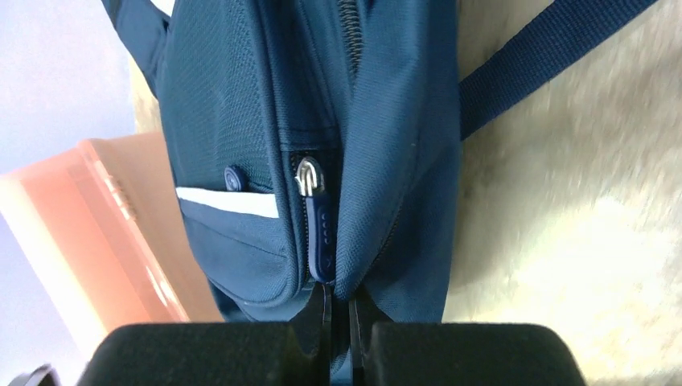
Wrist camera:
The camera sees point (489, 371) at a depth of 3cm.
From the viewpoint, point (197, 236) is farther than point (244, 219) by approximately 8cm.
Measured from the camera, point (129, 63) is 56cm away.
Checking point (240, 260) against point (33, 334), the one with less depth is point (240, 260).
Along the camera's viewing axis, point (527, 283) is 18cm out.
The distance of point (527, 283) from point (129, 63) is about 64cm.
